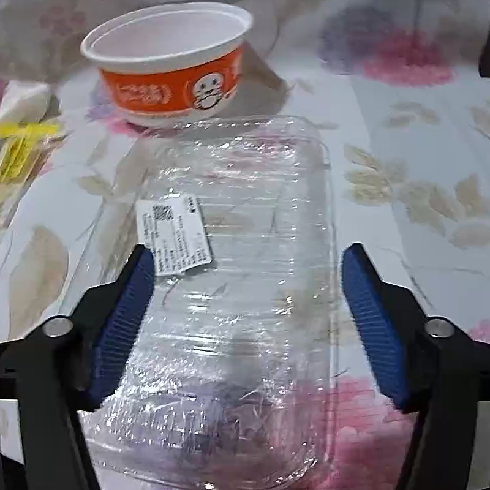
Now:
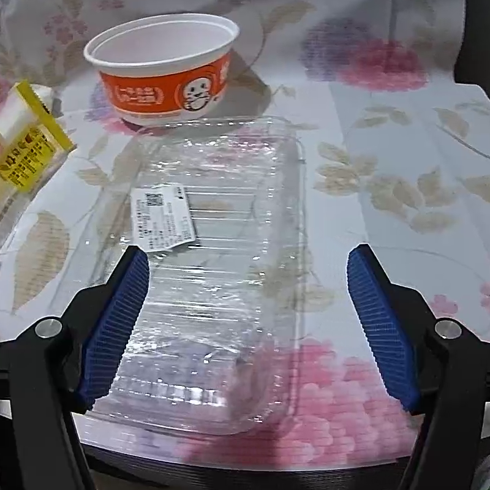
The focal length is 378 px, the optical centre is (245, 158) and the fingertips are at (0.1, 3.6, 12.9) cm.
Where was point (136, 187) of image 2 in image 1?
[142, 197]
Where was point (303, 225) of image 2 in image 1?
[333, 241]
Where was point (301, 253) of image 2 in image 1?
[332, 276]
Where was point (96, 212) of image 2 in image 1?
[98, 227]
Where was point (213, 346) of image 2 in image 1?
[236, 386]
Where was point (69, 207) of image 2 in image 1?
[68, 221]
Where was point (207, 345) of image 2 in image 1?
[229, 386]
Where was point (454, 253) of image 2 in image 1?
out of view
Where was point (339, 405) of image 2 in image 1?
[379, 450]
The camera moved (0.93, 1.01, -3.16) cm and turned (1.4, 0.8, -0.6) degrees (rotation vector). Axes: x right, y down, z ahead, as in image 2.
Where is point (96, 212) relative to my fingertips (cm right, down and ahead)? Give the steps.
Match in image 1: (98, 227)
Lens distortion: large, but it has little effect on this depth
Without the rotation = (98, 227) rotated by (-1.4, -0.8, 0.6) degrees = (90, 235)
Parallax in y = 235 − 212 = 23 px
Pixels from centre = 235 − 158 = 77 px
Depth = (focal length × move down − pixels from centre × move ahead) / parallax = (378 × 1.01 − 77 × (-3.16)) / 23 = (381.78 − (-243.32)) / 23 = 625.1 / 23 = 27.2 cm
Right of the camera ≈ -11.5 cm
Down from the camera ≈ 4.1 cm
From the fingertips = (right, down, depth) − fingertips = (-11.5, 4.1, 27.2) − (0.1, 3.6, 12.9) = (-11.6, 0.5, 14.3) cm
Would closing now pinch that exact spot? no
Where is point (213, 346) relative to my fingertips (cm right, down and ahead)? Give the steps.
Match in image 1: (236, 386)
Lens distortion: too large to triangulate
Depth by eye ≈ 17.9 cm
Right of the camera ≈ -1.7 cm
Down from the camera ≈ 9.8 cm
From the fingertips = (right, down, depth) − fingertips = (-1.7, 9.8, 17.9) − (0.1, 3.6, 12.9) = (-1.8, 6.2, 5.0) cm
Would closing now pinch that exact spot? no
